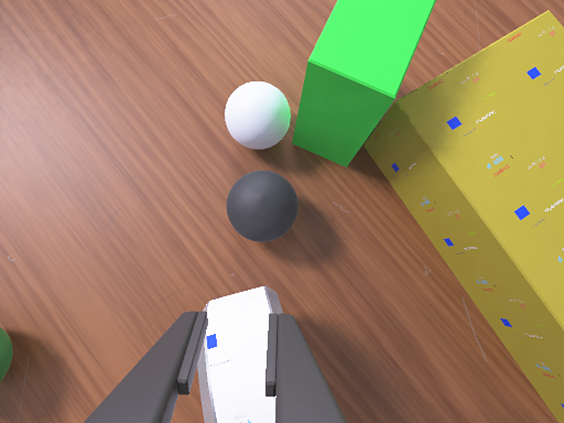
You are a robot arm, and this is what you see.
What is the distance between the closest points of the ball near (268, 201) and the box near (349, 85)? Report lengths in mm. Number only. 29
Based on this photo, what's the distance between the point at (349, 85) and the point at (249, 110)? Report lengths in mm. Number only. 64
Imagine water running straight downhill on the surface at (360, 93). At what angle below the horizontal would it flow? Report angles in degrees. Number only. 90
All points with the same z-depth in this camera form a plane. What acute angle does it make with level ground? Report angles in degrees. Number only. 11
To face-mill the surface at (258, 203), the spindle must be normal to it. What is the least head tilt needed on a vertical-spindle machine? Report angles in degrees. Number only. 10
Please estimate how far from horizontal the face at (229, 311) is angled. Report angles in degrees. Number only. 61
